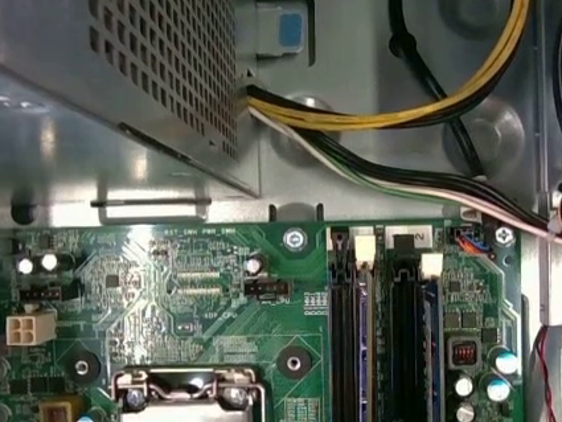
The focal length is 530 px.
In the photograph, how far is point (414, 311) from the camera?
16.4cm

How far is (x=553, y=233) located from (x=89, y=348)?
164mm

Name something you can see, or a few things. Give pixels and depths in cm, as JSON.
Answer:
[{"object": "metal power supply box", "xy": [111, 41], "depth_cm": 7.2}]

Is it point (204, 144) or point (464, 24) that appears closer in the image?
point (204, 144)

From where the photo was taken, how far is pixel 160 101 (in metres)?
0.090

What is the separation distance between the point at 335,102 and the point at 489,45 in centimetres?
6.1

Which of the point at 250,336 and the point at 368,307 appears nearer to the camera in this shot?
the point at 368,307

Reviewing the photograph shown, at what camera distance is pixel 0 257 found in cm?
19.4

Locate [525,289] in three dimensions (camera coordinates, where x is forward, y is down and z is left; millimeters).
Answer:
(180, 28, -88)

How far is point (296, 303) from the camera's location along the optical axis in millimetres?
182

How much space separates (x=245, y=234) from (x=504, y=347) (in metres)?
0.098

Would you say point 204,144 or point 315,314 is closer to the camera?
point 204,144

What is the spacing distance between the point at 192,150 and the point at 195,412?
0.107 metres

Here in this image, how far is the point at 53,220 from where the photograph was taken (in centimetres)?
19.8

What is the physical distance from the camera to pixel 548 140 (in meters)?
0.183

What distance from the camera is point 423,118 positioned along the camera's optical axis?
156 millimetres

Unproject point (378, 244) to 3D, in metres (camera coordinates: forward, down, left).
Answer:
(0.174, 0.011, -0.033)

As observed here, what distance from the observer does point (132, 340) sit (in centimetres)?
18.7
